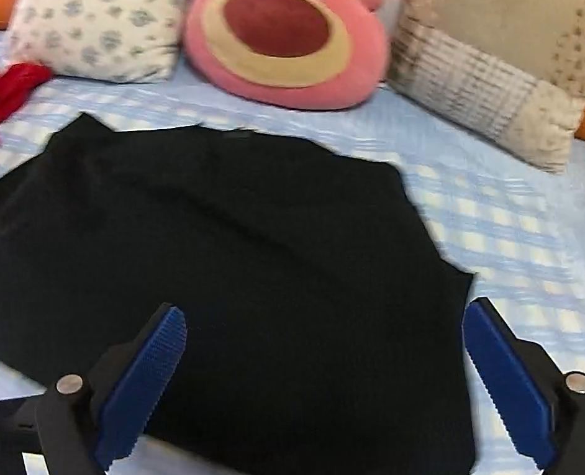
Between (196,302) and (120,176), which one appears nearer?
(196,302)

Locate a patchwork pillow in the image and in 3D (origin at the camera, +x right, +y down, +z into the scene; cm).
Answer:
[507, 46], at (32.2, -28.4, 45.6)

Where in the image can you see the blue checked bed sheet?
[544, 233]

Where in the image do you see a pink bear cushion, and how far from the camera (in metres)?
(289, 34), 0.497 metres

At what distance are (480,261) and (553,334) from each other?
0.385 feet

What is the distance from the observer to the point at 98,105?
19.76 inches

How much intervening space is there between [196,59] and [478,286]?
1.756 feet

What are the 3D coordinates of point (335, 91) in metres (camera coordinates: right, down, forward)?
(0.063, -0.217, 0.537)

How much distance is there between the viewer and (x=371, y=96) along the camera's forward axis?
62.4 cm

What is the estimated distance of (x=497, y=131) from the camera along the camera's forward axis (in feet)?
1.794

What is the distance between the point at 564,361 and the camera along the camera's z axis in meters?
0.285

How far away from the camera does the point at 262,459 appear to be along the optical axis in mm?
207

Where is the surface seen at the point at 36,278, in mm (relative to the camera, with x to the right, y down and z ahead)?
(-219, 41, 272)

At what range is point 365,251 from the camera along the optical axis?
0.333 meters

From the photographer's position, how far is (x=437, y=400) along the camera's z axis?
226 mm

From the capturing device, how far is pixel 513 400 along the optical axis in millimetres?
76

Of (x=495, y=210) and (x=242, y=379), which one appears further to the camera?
(x=495, y=210)

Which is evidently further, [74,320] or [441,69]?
[441,69]

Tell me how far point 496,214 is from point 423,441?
340mm

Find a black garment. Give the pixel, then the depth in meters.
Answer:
(215,264), 0.313 meters

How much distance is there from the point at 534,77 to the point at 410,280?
1.352 feet
